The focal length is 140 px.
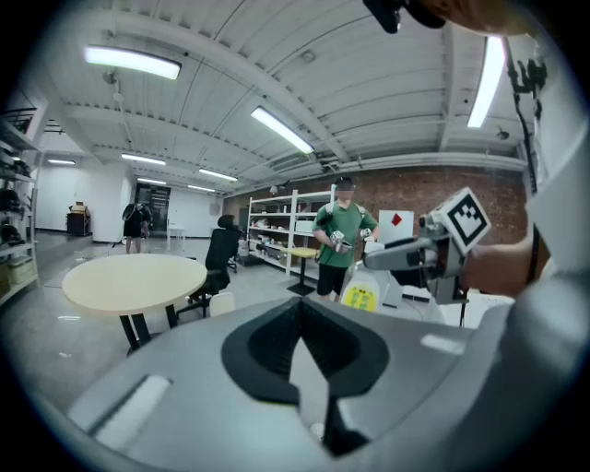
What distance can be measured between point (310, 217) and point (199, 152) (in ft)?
10.68

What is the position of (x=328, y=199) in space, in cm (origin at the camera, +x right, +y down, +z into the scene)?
(73.7, -70.7, 298.1)

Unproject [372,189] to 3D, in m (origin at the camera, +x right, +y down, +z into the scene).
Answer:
(1.535, -0.834, 2.480)

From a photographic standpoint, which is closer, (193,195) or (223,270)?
(223,270)

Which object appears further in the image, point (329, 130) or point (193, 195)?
point (193, 195)

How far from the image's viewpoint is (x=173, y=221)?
16.382ft

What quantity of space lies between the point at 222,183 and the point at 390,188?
19.493 feet

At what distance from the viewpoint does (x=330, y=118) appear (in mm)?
1736

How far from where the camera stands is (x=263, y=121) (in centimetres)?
146.3

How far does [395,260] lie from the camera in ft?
0.54

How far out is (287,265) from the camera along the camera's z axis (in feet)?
9.87

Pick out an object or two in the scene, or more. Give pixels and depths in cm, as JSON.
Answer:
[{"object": "bin", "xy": [222, 302], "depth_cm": 78.0}]

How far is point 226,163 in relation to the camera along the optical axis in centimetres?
356.2

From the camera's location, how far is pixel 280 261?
322.5 centimetres

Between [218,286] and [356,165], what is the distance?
2.88 meters

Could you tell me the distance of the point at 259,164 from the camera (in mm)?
3197

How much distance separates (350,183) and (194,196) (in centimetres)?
653.4

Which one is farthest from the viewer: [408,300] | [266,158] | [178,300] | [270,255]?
[270,255]
